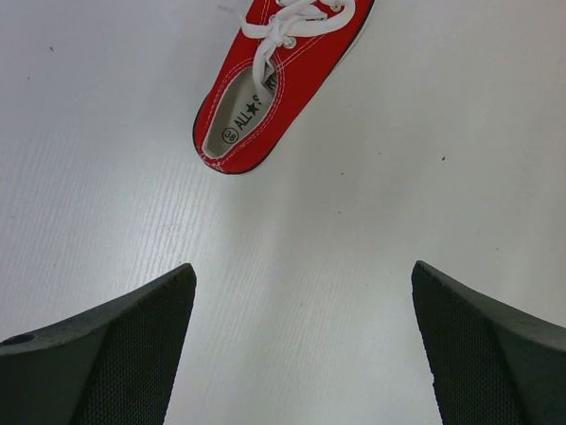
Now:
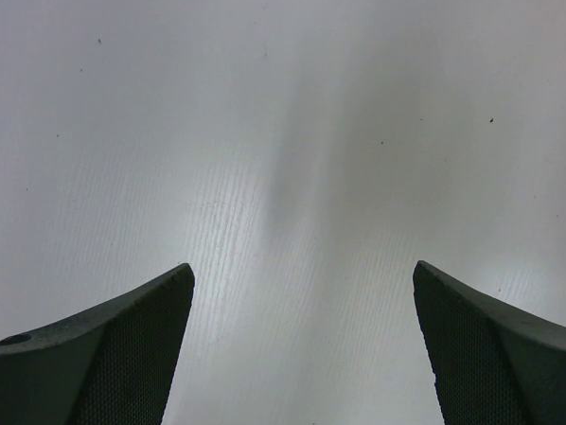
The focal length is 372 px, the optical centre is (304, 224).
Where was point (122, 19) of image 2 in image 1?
[78, 28]
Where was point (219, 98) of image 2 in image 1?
[180, 119]
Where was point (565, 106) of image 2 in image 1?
[506, 150]
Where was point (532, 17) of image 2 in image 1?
[481, 67]
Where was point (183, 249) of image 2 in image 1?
[134, 272]
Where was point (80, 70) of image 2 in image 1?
[27, 77]
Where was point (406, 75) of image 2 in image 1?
[367, 110]
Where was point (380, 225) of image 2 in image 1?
[336, 253]
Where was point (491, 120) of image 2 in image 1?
[443, 158]
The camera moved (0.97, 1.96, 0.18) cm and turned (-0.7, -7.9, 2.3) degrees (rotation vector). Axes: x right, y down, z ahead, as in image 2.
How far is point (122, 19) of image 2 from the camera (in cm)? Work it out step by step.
Match in image 1: (78, 28)
Lens distortion: small
Without the rotation = (78, 28) rotated by (0.7, 7.9, -2.3) degrees = (135, 44)
Disparity in y = 44 − 19 = 25 px
Pixels from centre = 44 − 224 = -180 px
Depth = (focal length × move down − pixels from centre × move ahead) / disparity = (372 × 1.96 − (-180) × 0.18) / 25 = (729.12 − (-32.4)) / 25 = 761.52 / 25 = 30.5 cm
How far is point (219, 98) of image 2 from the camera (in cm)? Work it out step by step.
Match in image 1: (180, 119)
Lens distortion: small
Without the rotation = (180, 119) rotated by (0.7, 7.9, -2.3) degrees = (230, 122)
Disparity in y = 122 − 98 = 24 px
Pixels from centre = 122 − 224 = -102 px
Depth = (focal length × move down − pixels from centre × move ahead) / disparity = (372 × 1.96 − (-102) × 0.18) / 24 = (729.12 − (-18.36)) / 24 = 747.48 / 24 = 31.1 cm
